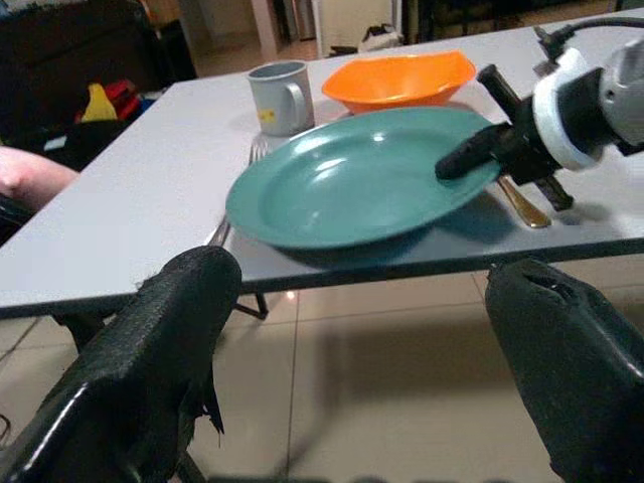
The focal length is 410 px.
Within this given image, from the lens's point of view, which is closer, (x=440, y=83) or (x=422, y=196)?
(x=422, y=196)

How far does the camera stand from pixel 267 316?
1.192m

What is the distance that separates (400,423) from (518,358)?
2.946 ft

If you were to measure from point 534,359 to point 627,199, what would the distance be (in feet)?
1.057

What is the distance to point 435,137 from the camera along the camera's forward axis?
15.23 inches

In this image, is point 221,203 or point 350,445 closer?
point 221,203

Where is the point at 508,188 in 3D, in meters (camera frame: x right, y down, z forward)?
(0.159, -0.047, 0.358)

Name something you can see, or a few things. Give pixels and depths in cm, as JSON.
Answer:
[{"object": "gold utensil", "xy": [522, 201], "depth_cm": 34.3}]

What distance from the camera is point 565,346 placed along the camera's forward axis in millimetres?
70

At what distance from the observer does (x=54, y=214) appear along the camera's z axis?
47.2 cm

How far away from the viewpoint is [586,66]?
27.6cm

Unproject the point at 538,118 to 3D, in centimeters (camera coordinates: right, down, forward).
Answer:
(13.4, -7.8, 25.8)

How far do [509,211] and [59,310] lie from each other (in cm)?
38.7

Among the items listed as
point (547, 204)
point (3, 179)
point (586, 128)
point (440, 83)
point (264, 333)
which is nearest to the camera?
point (586, 128)

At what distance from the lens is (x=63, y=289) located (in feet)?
1.163

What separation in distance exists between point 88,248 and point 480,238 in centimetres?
36.4

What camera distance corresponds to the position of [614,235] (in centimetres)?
29.4

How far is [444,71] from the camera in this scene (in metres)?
0.537
